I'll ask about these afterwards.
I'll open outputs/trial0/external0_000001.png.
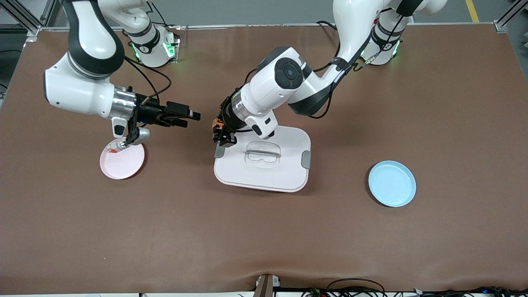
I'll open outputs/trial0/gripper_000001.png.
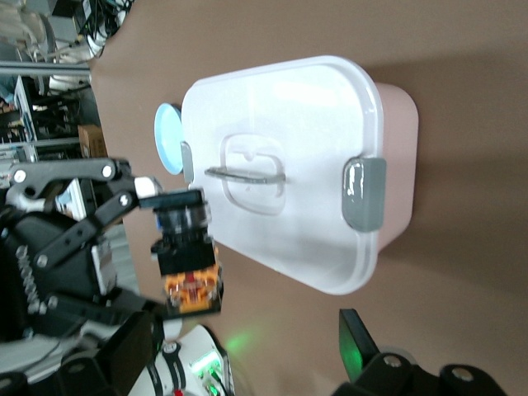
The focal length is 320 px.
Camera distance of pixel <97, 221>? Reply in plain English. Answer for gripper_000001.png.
The distance from the camera to pixel <97, 221> is 19.9 centimetres.
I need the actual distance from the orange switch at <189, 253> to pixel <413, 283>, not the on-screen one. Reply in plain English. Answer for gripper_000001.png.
A string stretched from the orange switch at <189, 253> to pixel <413, 283> would measure 35.5 centimetres.
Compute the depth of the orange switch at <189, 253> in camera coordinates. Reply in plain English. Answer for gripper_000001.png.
The orange switch at <189, 253> has a depth from the camera of 17.8 centimetres.
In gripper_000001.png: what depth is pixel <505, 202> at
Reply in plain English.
Looking through the camera, pixel <505, 202> is about 32.8 centimetres away.
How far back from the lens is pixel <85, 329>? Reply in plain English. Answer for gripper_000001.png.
The z-distance from the camera to pixel <85, 329> is 20.7 centimetres.
